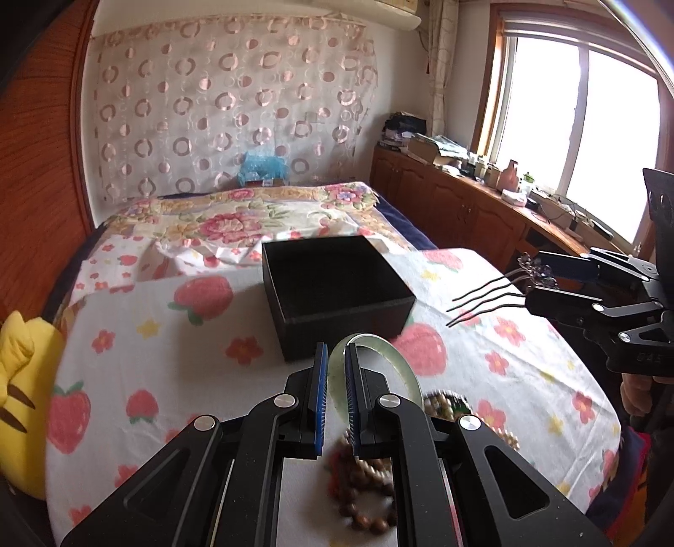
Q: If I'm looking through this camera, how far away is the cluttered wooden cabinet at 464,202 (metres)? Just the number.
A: 1.391
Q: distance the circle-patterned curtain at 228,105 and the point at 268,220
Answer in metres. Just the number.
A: 1.201
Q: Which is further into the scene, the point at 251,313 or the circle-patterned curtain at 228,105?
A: circle-patterned curtain at 228,105
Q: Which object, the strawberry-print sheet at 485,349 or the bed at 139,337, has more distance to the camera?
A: strawberry-print sheet
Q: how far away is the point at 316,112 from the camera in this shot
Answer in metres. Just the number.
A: 1.706
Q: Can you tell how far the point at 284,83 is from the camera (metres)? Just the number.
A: 1.477
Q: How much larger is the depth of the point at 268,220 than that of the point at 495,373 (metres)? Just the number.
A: 0.829
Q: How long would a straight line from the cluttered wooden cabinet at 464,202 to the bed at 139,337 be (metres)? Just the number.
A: 1.639
